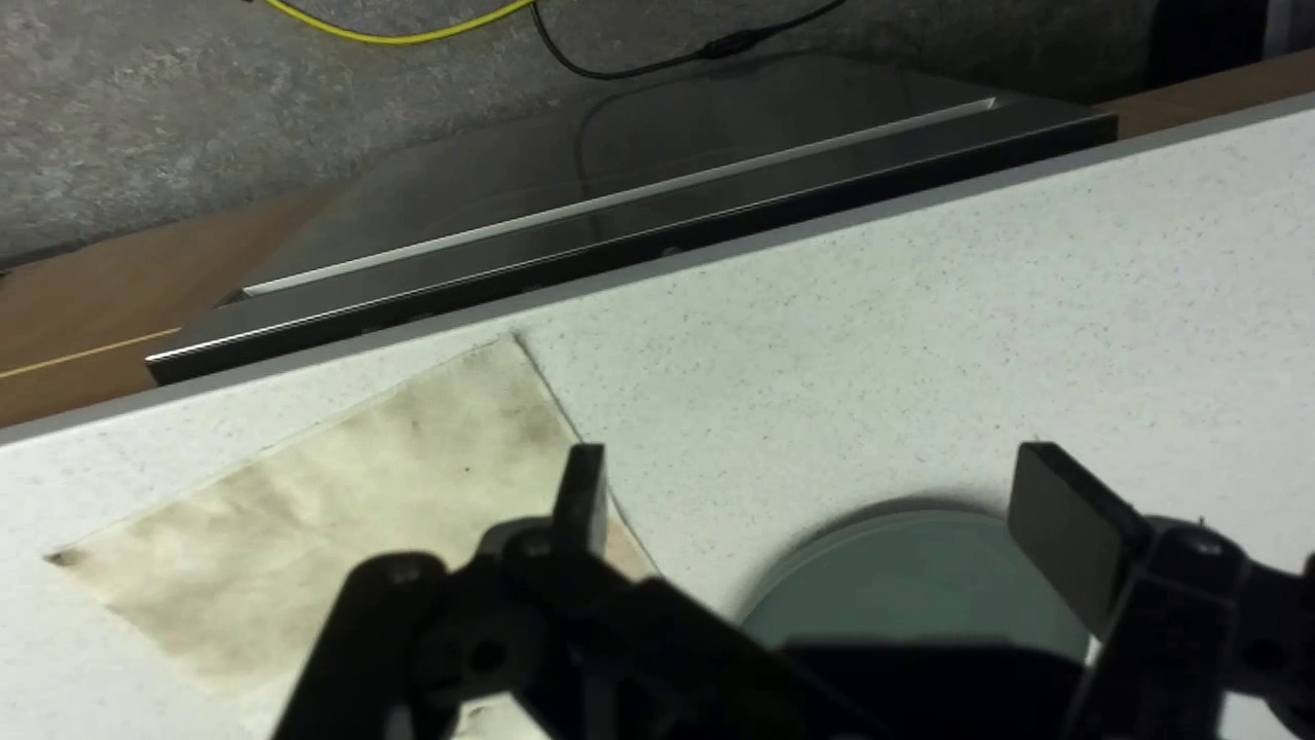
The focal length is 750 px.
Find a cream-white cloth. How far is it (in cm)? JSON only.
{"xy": [436, 460], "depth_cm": 41.8}
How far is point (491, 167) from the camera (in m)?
0.784
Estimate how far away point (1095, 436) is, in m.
0.464
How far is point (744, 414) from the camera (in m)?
0.431
